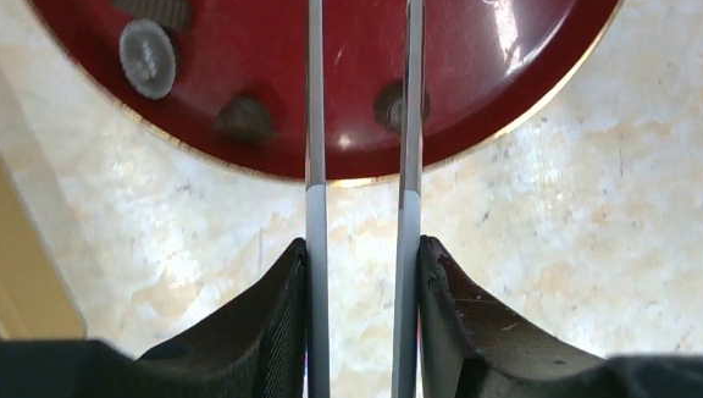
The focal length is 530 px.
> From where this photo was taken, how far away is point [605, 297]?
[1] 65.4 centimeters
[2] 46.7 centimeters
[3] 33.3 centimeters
3
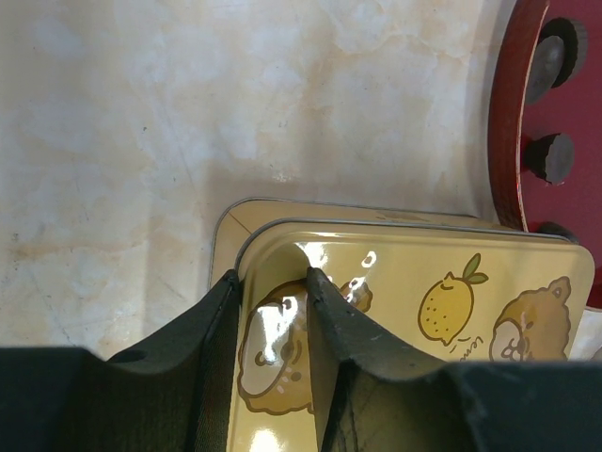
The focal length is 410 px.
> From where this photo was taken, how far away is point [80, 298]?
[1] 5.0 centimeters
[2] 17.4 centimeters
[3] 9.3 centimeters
2
